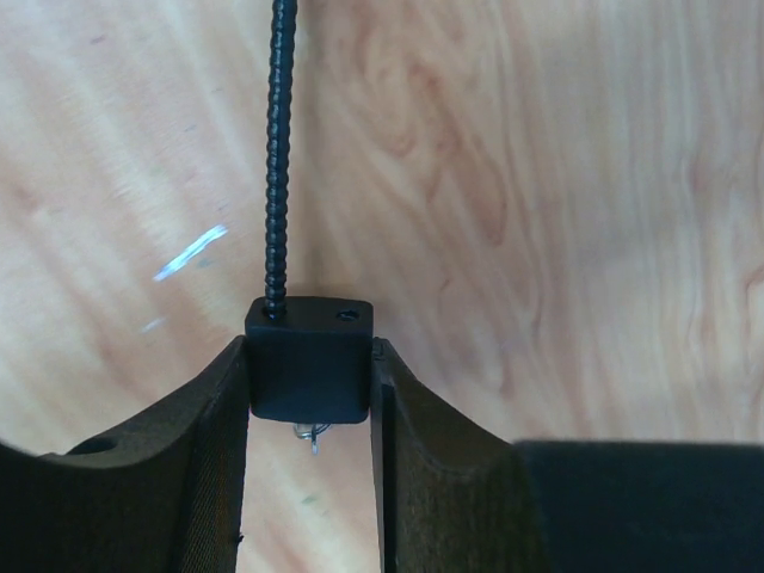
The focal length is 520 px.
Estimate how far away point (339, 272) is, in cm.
15.2
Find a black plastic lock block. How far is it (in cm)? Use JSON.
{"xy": [307, 346], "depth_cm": 13.4}
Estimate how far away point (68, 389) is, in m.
0.176
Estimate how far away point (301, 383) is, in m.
0.137
